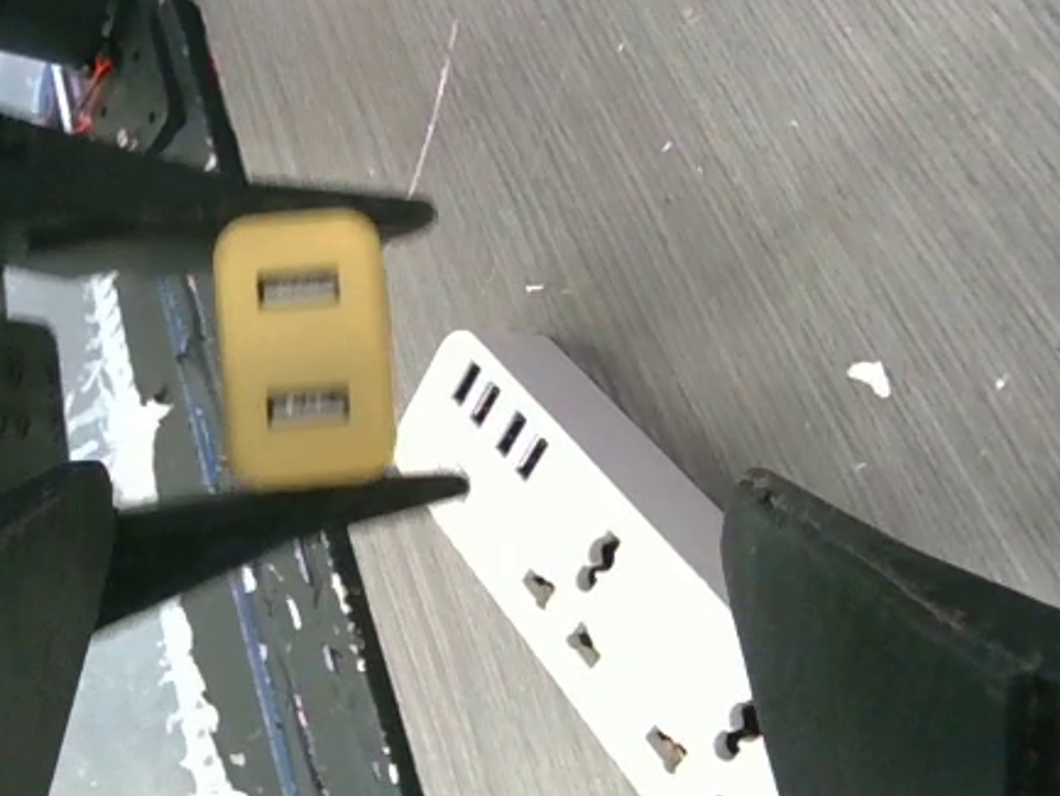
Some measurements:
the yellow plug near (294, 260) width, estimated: 25 mm
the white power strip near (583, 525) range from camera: 251 mm
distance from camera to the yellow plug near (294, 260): 160 mm
